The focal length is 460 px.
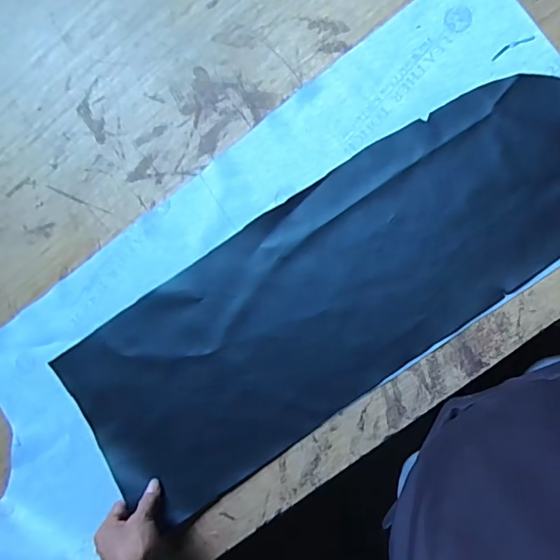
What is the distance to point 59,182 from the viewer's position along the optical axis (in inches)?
28.79

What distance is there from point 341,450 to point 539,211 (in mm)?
380

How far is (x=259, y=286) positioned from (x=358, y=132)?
0.766ft

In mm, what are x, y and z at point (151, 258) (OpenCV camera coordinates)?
(-164, -28, 674)

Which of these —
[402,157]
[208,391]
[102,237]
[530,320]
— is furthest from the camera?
[102,237]

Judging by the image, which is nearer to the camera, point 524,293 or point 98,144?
point 524,293

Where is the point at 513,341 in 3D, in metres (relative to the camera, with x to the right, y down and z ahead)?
(0.281, 0.074, 0.506)

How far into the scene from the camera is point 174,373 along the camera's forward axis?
65.3 cm

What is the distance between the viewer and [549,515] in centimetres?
22.8

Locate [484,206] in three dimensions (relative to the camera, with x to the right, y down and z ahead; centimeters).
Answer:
(24.6, -8.7, 51.5)

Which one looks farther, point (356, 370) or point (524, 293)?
point (356, 370)

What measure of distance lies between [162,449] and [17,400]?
0.243 metres

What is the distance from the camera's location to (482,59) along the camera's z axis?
0.529 meters

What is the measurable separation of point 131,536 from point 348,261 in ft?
1.364

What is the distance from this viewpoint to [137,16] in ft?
2.288

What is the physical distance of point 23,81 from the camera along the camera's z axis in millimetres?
758

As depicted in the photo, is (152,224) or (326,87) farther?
(152,224)

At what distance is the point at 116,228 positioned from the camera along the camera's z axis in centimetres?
69.5

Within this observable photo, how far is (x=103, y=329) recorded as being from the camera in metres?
0.698

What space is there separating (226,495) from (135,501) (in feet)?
0.386

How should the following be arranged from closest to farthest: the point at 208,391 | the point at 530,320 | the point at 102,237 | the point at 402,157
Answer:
1. the point at 530,320
2. the point at 402,157
3. the point at 208,391
4. the point at 102,237

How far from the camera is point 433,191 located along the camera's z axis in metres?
0.537

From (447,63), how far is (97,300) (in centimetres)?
56.4
